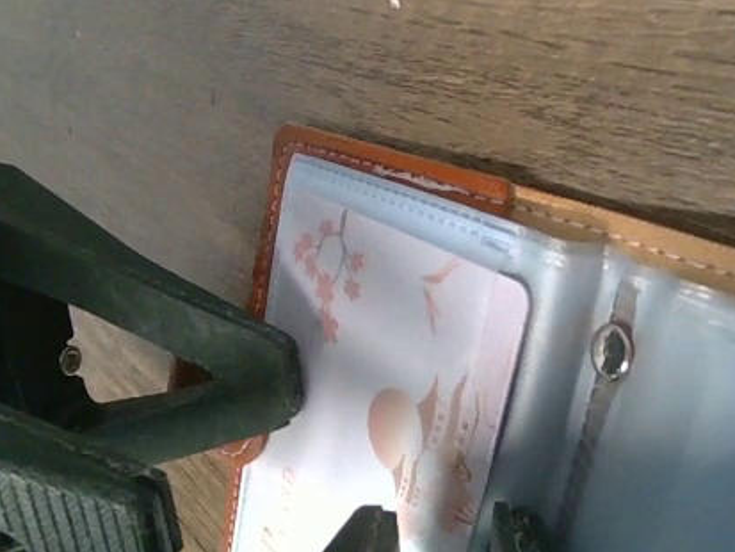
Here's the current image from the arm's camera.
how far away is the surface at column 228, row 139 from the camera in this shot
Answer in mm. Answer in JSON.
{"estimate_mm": 152}

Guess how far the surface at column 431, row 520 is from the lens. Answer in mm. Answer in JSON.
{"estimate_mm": 102}

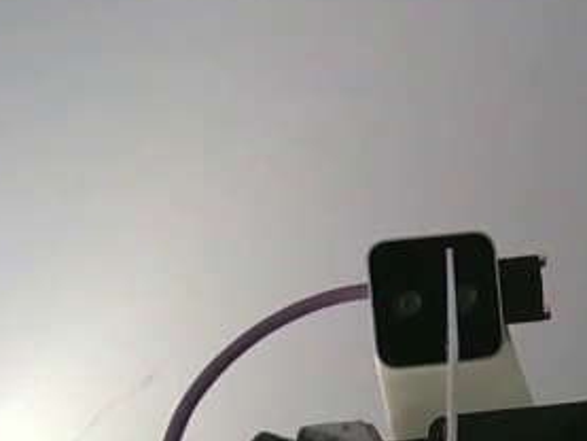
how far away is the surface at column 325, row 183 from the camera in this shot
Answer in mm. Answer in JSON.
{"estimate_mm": 712}

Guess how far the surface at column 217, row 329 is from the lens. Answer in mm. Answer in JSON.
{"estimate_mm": 733}

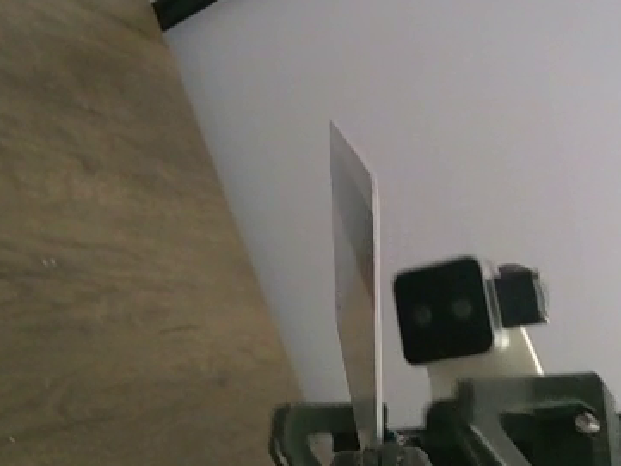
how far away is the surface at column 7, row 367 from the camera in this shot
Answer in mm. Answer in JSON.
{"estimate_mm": 415}

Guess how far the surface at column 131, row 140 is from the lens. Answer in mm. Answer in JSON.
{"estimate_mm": 675}

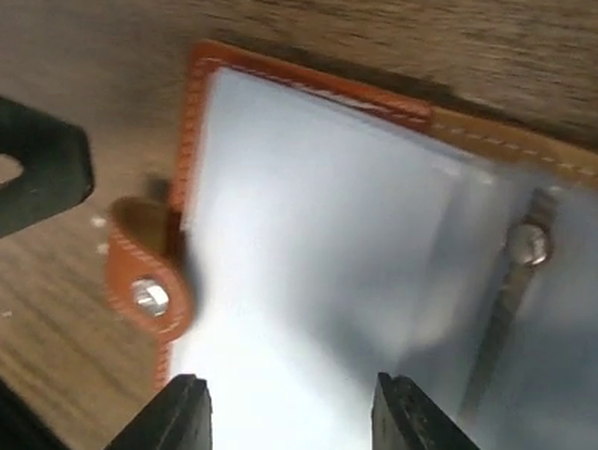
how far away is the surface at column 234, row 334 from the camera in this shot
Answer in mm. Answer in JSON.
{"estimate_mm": 124}

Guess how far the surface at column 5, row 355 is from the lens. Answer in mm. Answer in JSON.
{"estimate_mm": 226}

